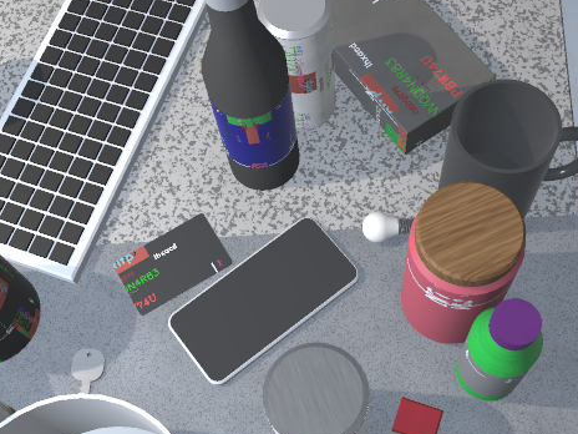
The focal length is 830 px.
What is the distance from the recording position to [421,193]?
0.683 metres

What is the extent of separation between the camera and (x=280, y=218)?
684mm

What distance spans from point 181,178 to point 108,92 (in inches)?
4.05

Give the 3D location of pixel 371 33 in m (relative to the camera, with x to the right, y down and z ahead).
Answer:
(0.070, -0.154, 0.708)

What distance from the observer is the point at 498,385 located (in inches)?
22.17

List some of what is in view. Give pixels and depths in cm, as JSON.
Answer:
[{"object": "bottle", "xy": [500, 349], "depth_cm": 51.8}, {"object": "mug", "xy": [511, 140], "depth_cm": 66.0}, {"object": "jar", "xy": [460, 258], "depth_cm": 51.0}]

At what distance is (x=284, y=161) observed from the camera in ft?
2.184

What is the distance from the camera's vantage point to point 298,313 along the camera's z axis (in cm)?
64.0

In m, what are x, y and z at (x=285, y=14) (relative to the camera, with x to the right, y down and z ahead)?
(-0.002, -0.145, 0.602)

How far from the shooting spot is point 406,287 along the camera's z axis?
58.9 centimetres

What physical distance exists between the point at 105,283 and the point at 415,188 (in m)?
0.267

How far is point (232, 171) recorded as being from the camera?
0.699 meters

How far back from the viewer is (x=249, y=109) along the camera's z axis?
1.903 ft
